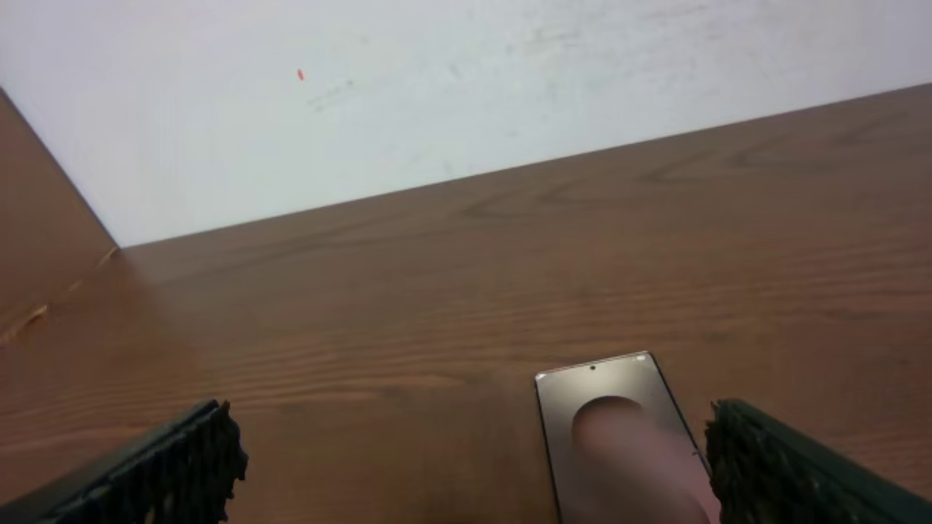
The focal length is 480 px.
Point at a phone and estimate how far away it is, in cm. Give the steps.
Pixel: (629, 472)
Endpoints: (550, 462), (690, 435)
Apparent size = √((690 - 550)² + (462 - 435)²) = 143 px
Physical size ≈ 7.8 cm
Distance = focal length × physical size / apparent size = 480 × 7.8 / 143 = 26.2 cm
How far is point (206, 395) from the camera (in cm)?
36.6
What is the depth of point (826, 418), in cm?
24.7
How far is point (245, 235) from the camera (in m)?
0.610
